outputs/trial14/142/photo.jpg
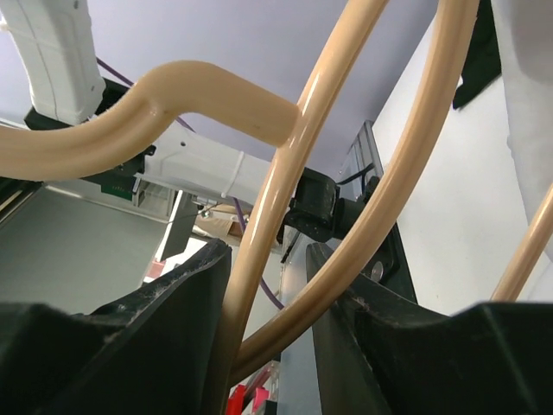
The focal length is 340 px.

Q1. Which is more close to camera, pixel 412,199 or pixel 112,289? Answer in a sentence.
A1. When pixel 412,199 and pixel 112,289 are compared by distance to the camera, the closer is pixel 412,199.

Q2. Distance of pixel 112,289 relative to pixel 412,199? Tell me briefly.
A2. As the crow flies, pixel 412,199 to pixel 112,289 is 2.878m.

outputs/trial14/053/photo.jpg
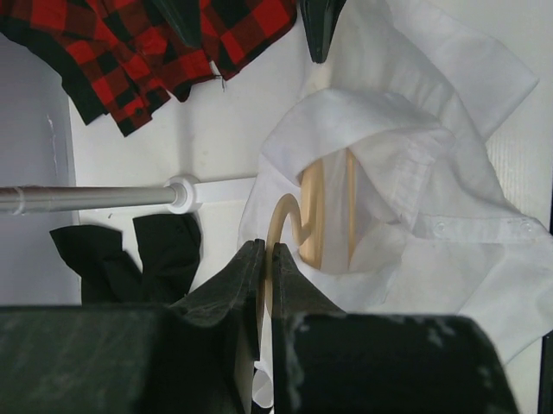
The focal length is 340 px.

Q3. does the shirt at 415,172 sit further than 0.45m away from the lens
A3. no

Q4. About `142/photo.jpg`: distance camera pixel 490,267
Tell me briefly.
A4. The z-distance from the camera to pixel 490,267 is 0.281m.

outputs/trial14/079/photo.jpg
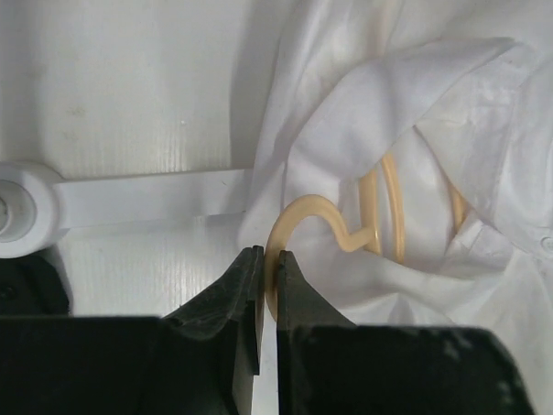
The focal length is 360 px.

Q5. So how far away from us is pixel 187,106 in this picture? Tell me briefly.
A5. The picture puts pixel 187,106 at a depth of 0.245m.

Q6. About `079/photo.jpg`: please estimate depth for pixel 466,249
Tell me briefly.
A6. Measured from the camera, pixel 466,249 is 0.262m away.

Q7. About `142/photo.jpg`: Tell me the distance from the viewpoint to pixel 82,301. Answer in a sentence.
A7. The distance between the camera and pixel 82,301 comes out to 2.637m.

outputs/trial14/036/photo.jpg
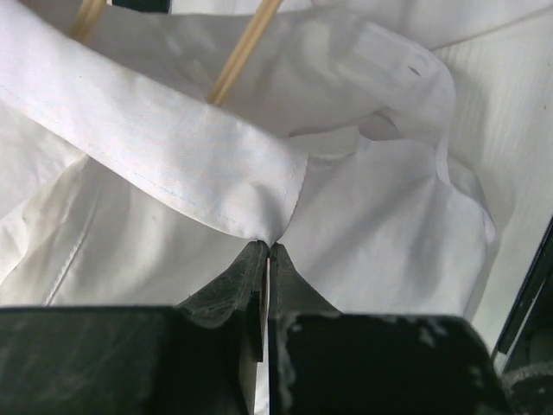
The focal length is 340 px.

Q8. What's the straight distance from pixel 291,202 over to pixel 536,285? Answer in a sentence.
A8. The segment joining pixel 291,202 and pixel 536,285 has a length of 0.255m.

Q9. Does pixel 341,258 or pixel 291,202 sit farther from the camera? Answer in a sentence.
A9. Depth comparison of pixel 341,258 and pixel 291,202: the farther is pixel 341,258.

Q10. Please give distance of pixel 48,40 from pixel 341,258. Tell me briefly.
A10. Pixel 341,258 lies at a distance from pixel 48,40 of about 0.230m.

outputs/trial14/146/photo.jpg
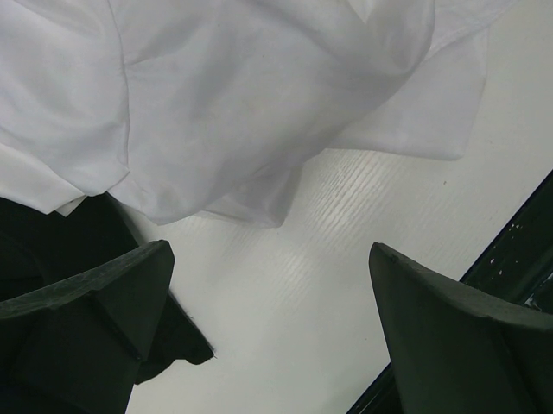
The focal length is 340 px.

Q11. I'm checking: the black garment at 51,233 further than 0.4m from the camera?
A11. no

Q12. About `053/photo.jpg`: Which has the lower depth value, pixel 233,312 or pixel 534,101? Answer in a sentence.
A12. From the camera's viewpoint, the closer of pixel 233,312 and pixel 534,101 is pixel 233,312.

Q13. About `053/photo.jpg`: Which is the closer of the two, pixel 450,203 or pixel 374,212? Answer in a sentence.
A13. Checking pixel 450,203 against pixel 374,212, the one with less depth is pixel 374,212.

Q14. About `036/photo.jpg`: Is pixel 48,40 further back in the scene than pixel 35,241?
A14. no

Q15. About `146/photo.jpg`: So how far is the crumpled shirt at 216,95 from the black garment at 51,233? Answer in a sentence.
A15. A straight line from the crumpled shirt at 216,95 to the black garment at 51,233 would be 0.155m long.

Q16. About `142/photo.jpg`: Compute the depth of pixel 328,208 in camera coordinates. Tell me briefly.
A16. Along the camera's viewing axis, pixel 328,208 is 0.467m out.

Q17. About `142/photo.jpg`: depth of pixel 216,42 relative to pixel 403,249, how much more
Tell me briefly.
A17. Pixel 216,42 is farther from the camera than pixel 403,249 by 0.215m.

